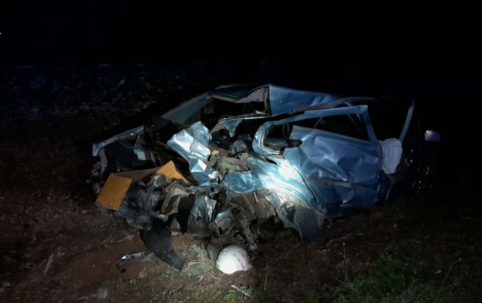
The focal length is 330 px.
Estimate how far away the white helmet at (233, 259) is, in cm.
282.0
